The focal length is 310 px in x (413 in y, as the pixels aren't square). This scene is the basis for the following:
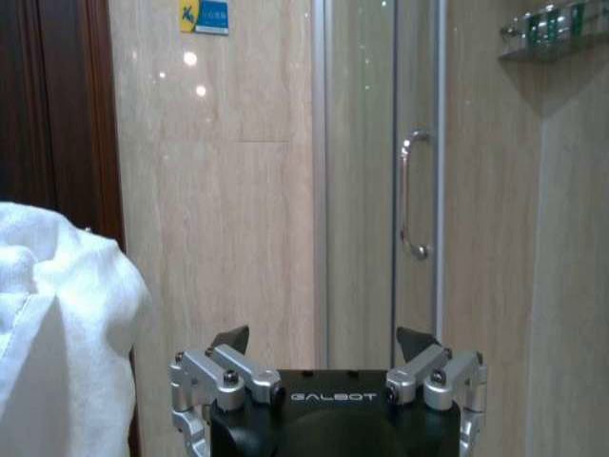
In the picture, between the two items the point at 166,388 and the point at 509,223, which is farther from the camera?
the point at 509,223

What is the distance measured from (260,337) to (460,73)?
2.859ft

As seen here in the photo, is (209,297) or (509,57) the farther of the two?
(509,57)

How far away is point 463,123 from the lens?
1.00m

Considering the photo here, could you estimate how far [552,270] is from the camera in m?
1.07

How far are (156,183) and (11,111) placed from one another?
15.32 inches

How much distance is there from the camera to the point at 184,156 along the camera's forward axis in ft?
2.62

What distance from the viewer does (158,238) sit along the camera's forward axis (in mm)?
800

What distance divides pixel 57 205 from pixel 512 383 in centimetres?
150.7

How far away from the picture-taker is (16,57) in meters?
0.78

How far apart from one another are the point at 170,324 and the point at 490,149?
1069 millimetres

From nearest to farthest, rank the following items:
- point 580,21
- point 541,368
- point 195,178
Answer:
point 195,178, point 580,21, point 541,368

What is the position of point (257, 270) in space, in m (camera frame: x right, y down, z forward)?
(-0.146, 0.078, 0.867)

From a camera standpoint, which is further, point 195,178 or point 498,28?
point 498,28

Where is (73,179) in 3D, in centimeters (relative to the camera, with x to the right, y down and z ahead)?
(-63.2, -10.8, 82.3)

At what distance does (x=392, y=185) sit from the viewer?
1.731 feet

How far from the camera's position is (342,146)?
0.88 m

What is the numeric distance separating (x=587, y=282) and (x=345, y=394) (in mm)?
1195

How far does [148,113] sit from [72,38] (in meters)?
0.26

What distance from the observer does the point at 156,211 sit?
31.25 inches

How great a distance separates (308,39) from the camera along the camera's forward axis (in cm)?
85.5

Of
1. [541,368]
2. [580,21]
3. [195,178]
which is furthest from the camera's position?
[541,368]

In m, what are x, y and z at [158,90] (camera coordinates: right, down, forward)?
(-0.381, -0.269, 0.775)
